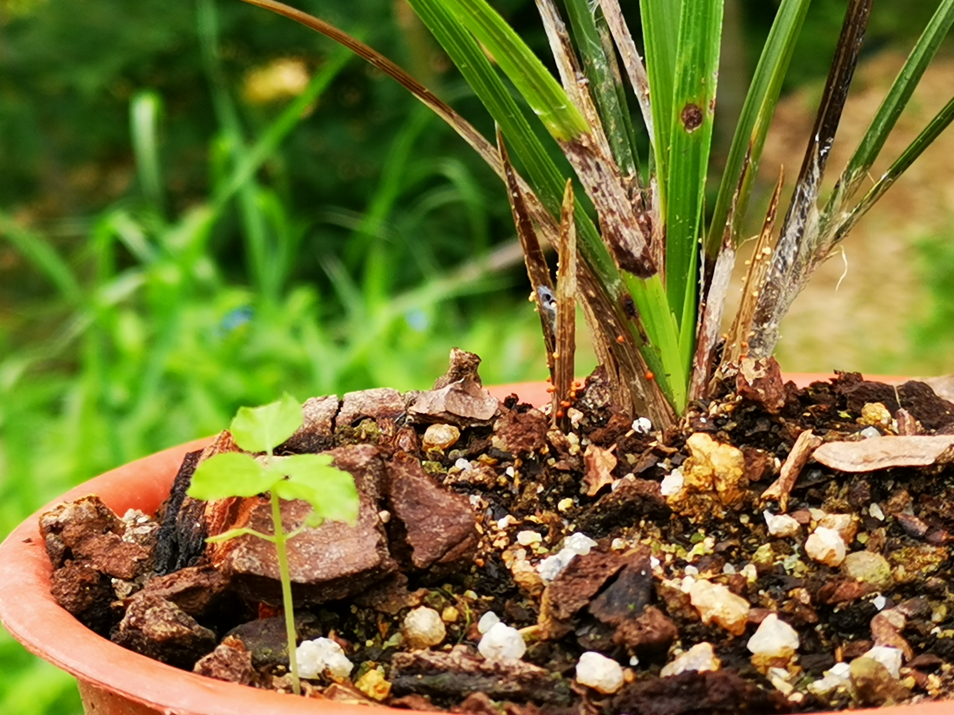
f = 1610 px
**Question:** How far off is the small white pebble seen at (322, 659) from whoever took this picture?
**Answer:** About 22.4 centimeters

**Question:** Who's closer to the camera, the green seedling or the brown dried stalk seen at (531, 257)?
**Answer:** The green seedling

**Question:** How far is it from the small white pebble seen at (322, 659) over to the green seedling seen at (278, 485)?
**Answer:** About 2.8 centimeters

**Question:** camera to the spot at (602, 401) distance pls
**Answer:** About 27.1 centimeters

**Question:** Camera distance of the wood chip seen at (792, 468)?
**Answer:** About 24.4 centimeters

